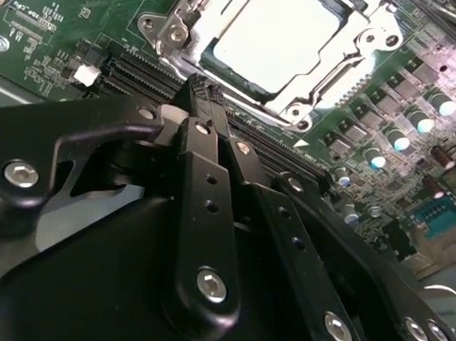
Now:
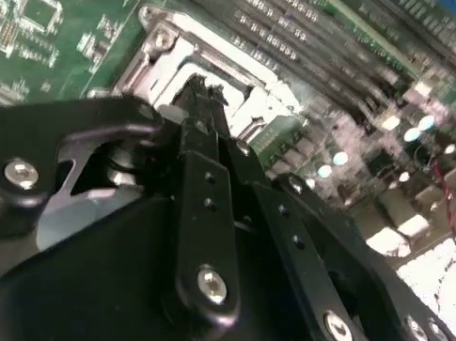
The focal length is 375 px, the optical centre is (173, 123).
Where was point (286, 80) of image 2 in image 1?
[392, 1]
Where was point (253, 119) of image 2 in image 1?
[345, 56]
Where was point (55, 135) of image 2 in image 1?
on the gripper
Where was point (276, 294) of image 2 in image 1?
on the gripper
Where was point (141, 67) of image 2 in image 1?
out of view
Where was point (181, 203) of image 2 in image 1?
on the gripper
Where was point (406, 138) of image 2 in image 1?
out of view
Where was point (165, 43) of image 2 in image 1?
out of view
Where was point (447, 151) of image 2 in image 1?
out of view
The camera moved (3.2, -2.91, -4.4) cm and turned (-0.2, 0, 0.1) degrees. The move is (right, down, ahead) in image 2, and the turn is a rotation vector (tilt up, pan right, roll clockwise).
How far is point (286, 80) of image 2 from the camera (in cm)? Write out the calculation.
Same point in image 1: (392, 1)
Lens distortion: small
With the camera's turn undone = (392, 1) rotated by (0.2, 0, -0.1) degrees = (392, -1)
Parallax in x = 392 - 286 = 106 px
Pixels from centre = 392 - 173 = 219 px
Depth = (focal length * move right - pixels from centre * move ahead) / parallax = (375 * 3.2 - 219 * (-4.4)) / 106 = (1200 - (-963.6)) / 106 = 2163.6 / 106 = 20.4 cm
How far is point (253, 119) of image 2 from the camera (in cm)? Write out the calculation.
Same point in image 1: (345, 56)
Lens distortion: small
With the camera's turn undone = (345, 56) rotated by (0.2, 0, -0.1) degrees = (345, 54)
Parallax in x = 345 - 253 = 92 px
Pixels from centre = 345 - 173 = 172 px
Depth = (focal length * move right - pixels from centre * move ahead) / parallax = (375 * 3.2 - 172 * (-4.4)) / 92 = (1200 - (-756.8)) / 92 = 1956.8 / 92 = 21.3 cm
